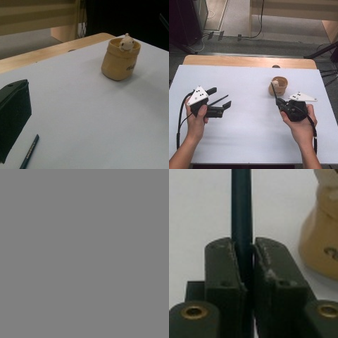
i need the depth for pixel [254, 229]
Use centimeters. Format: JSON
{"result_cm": 28.0}
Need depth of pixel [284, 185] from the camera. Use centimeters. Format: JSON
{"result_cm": 31.8}
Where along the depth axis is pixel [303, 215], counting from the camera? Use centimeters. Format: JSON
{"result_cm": 28.9}
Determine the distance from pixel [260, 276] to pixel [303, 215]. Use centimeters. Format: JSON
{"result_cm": 20.5}
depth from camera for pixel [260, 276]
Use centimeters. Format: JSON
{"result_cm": 9.2}
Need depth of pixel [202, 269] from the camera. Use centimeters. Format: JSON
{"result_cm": 25.2}
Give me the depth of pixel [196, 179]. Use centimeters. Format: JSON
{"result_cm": 33.0}
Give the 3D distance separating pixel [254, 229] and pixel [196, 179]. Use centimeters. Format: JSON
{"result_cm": 9.8}
